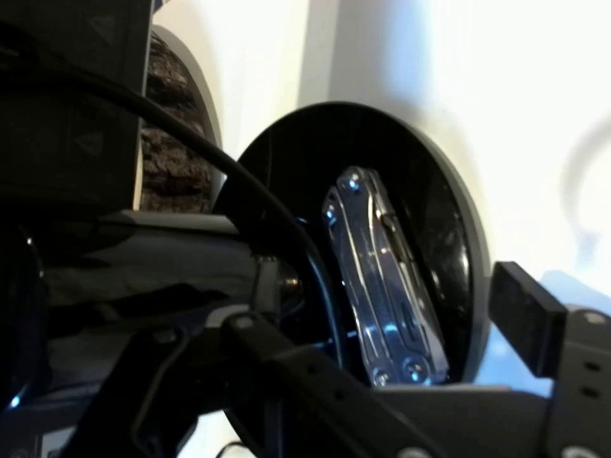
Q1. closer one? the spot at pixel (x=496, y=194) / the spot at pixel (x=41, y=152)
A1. the spot at pixel (x=41, y=152)

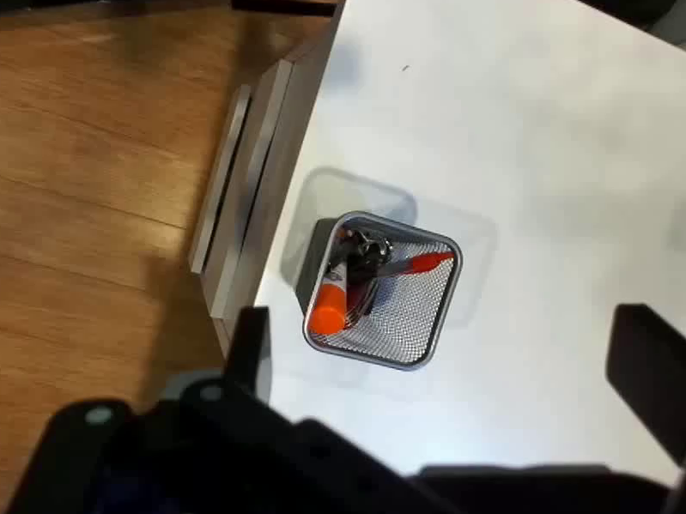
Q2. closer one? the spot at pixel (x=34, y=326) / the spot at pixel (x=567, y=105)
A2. the spot at pixel (x=567, y=105)

